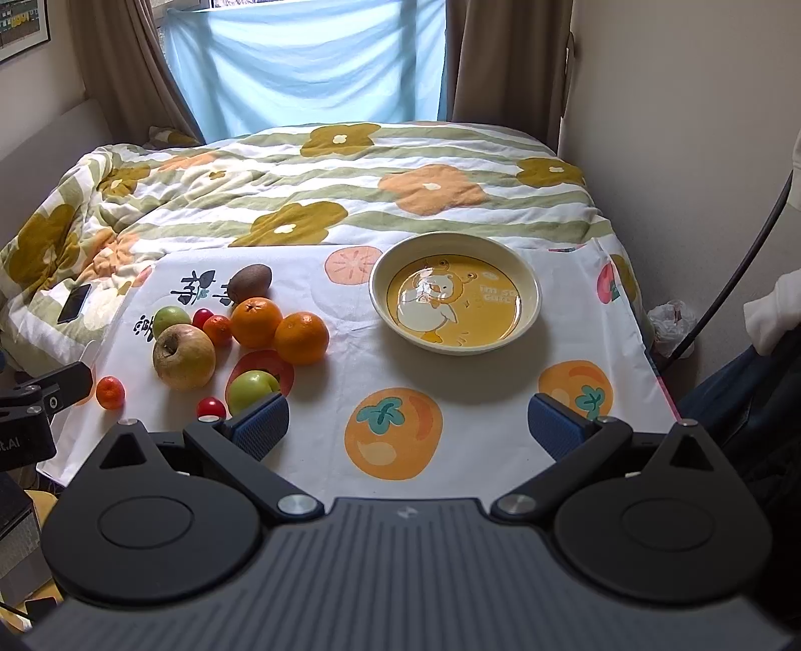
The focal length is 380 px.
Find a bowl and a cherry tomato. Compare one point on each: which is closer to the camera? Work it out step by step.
Bowl: pixel (451, 292), depth ≈ 45.2 cm
Cherry tomato: pixel (109, 392), depth ≈ 31.7 cm
Comparison: 31.7 < 45.2
Answer: cherry tomato
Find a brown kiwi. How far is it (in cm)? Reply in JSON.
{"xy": [251, 281], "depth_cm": 43.4}
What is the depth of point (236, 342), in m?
0.405
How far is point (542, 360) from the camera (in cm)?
38.9
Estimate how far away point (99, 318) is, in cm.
65.5
